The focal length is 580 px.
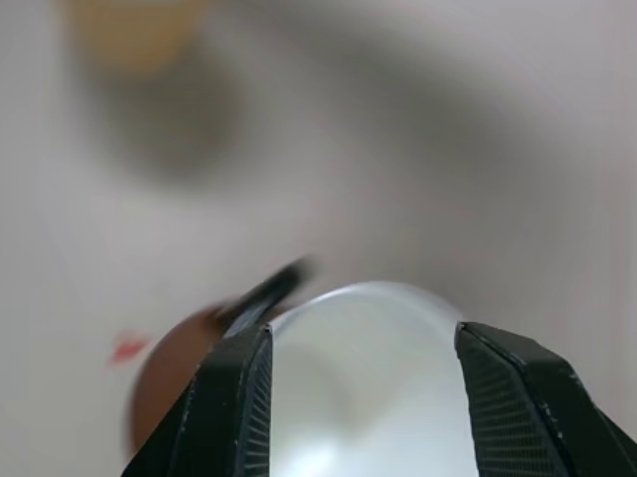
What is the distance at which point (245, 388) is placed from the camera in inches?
2.86

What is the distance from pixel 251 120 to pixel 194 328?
0.110 m

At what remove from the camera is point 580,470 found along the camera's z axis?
0.061m

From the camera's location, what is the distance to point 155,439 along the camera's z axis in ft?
0.220

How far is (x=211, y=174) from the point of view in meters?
0.278

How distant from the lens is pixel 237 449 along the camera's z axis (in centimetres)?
6.4

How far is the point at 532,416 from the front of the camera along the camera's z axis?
7.0 centimetres

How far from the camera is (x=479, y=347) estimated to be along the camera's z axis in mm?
90

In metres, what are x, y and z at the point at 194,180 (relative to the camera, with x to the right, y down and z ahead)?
(-0.059, -0.027, 0.274)

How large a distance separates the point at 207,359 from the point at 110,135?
211 mm

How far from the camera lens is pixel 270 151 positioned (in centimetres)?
29.3

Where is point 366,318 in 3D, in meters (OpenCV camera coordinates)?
(0.016, 0.026, 0.188)

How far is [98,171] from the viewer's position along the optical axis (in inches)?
10.17

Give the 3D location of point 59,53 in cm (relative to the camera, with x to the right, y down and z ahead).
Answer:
(-11.8, -8.4, 26.5)

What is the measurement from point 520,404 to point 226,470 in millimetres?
38
